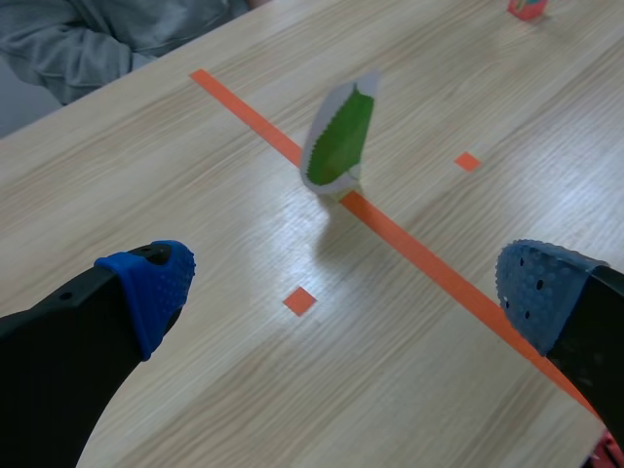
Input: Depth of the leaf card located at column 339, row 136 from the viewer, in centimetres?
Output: 28.5 centimetres
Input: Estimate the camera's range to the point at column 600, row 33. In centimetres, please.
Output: 47.0 centimetres
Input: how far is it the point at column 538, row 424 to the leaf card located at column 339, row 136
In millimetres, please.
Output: 243 millimetres
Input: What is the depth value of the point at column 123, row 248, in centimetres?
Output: 35.1 centimetres
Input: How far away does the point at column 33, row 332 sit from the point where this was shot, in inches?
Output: 2.5 inches
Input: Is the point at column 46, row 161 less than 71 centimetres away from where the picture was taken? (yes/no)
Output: Yes
